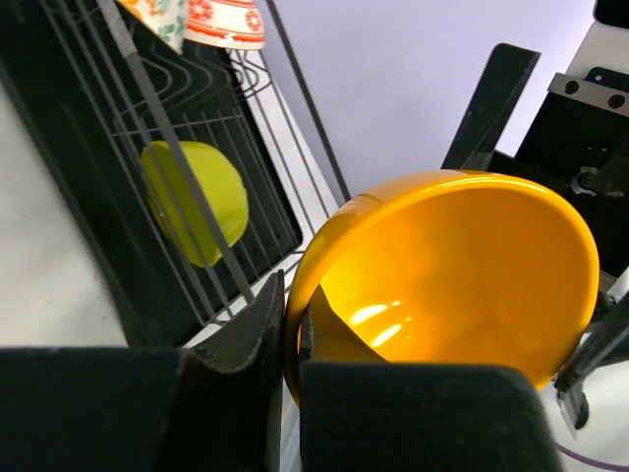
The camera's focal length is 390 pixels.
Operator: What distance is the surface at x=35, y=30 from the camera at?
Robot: It's roughly 32.2 cm from the lens.
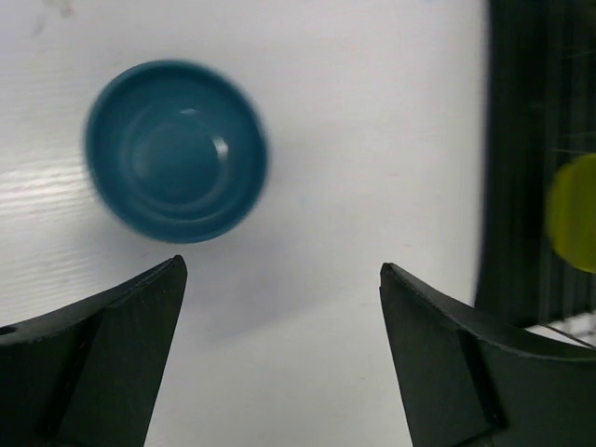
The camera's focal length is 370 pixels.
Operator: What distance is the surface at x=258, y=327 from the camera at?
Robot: It's roughly 31.2 cm from the lens.
